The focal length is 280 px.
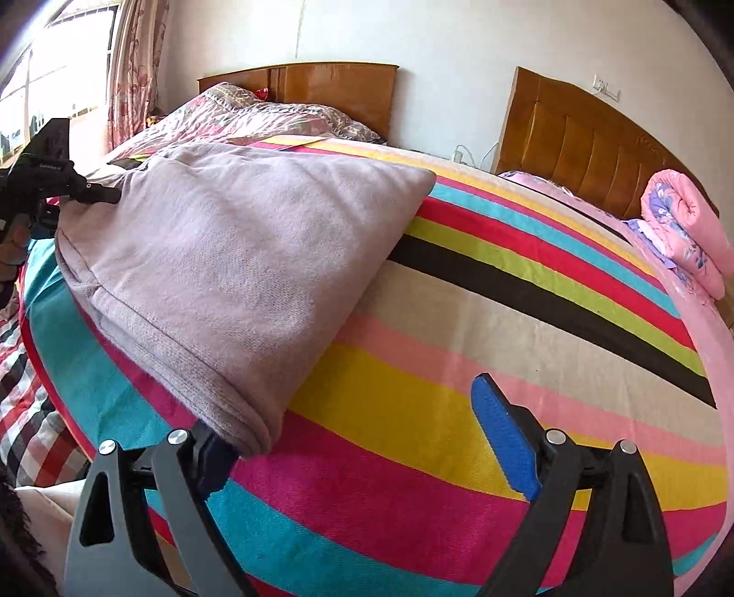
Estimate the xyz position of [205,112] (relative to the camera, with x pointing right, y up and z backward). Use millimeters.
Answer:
(-978, 1143, -1188)

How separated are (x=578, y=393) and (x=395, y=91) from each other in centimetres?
165.6

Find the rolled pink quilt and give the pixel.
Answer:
[688, 229]

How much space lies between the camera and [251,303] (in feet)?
0.35

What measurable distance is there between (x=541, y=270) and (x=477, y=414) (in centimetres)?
18.8

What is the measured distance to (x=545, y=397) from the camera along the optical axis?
0.432 feet

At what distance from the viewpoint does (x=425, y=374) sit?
0.454ft

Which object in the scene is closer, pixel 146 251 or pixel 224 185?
pixel 146 251

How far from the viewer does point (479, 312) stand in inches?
6.93

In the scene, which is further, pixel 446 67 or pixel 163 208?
pixel 446 67

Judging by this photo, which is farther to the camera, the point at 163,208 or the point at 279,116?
the point at 279,116

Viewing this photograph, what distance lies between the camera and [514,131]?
42.84 inches

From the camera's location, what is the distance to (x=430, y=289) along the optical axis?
18.7 cm

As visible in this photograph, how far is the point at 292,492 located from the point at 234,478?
2.5cm

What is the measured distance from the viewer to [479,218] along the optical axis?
0.29 metres

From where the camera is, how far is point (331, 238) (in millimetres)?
146

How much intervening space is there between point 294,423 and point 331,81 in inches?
68.95

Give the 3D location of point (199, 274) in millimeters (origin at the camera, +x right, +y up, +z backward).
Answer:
(-77, 13, -112)
